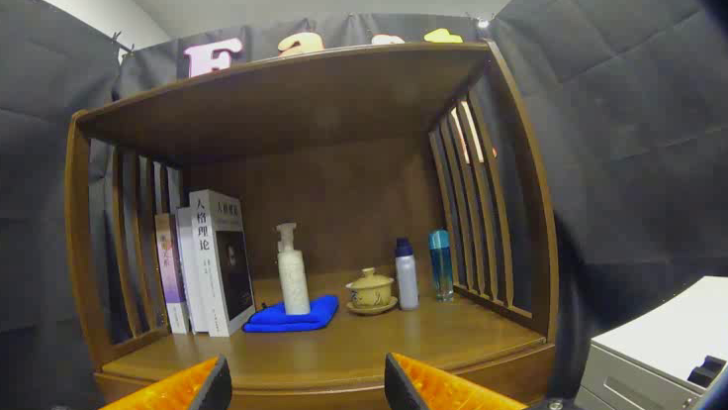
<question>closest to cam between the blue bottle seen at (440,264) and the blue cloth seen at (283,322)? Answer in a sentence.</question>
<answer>The blue cloth is the nearer one.</answer>
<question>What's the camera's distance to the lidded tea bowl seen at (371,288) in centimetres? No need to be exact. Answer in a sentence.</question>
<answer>That's 52 centimeters.</answer>
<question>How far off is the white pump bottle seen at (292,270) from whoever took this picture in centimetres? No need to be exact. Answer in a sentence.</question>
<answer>The depth is 53 centimeters.</answer>
